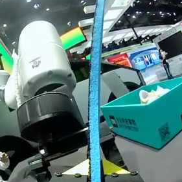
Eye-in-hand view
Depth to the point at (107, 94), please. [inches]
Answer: Approximately 110 in.
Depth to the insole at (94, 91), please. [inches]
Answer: Approximately 3 in.
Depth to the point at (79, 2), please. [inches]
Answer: Approximately 203 in.
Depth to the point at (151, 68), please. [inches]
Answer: Approximately 251 in.
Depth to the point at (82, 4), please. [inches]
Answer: Approximately 209 in.
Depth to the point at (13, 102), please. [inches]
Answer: Approximately 11 in.
